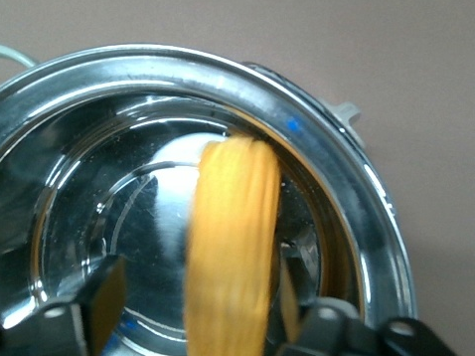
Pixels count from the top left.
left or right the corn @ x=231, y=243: right
